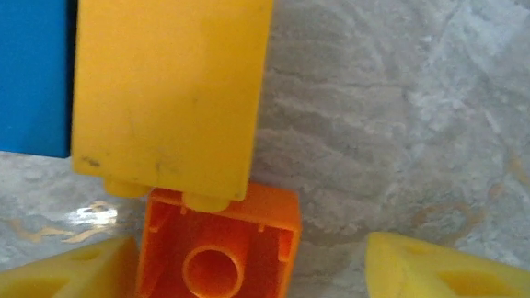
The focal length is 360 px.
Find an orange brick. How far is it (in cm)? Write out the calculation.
Location: (214, 271)
Opposite edges: (141, 260), (293, 260)
Apparent size = 293 - 141 = 152 px
Real size ≈ 3.4 cm
Distance = focal length × real size / apparent size = 360 × 3.4 / 152 = 8.1 cm
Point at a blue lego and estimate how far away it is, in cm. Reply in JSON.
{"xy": [14, 19], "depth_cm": 6.1}
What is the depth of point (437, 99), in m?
0.086
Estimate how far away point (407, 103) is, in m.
0.087
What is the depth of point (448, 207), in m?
0.090
